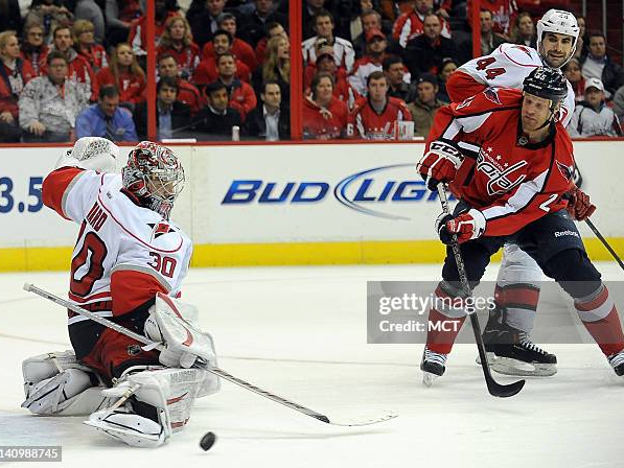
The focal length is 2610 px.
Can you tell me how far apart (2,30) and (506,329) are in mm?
7669

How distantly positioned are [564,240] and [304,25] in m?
8.41

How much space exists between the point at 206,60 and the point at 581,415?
30.9 feet

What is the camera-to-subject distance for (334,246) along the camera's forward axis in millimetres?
17016

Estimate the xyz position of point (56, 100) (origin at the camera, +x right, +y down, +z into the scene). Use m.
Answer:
(-1.63, -0.85, 16.67)

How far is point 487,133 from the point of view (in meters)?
9.19

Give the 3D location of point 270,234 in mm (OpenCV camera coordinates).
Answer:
(-270, 3, 16875)

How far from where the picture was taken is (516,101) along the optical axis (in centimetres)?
924

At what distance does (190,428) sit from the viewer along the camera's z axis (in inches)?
304

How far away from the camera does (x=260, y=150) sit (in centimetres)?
1678

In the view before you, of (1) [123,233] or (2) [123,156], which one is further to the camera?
(2) [123,156]

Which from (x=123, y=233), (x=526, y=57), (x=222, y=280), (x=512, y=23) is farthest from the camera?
(x=512, y=23)

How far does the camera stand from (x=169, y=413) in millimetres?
7414

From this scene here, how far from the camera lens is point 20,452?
23.1 ft

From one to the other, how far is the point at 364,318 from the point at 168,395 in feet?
17.7

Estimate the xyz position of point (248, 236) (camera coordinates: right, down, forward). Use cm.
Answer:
(-41, 2, 1686)

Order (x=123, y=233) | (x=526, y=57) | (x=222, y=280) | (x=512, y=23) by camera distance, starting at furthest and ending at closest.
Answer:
(x=512, y=23), (x=222, y=280), (x=526, y=57), (x=123, y=233)

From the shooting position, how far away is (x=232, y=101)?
1700cm

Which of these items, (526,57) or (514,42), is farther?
(514,42)

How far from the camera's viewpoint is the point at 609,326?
917 centimetres

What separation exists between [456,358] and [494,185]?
1240 millimetres

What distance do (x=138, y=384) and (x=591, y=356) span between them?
345cm

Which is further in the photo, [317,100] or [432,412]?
[317,100]
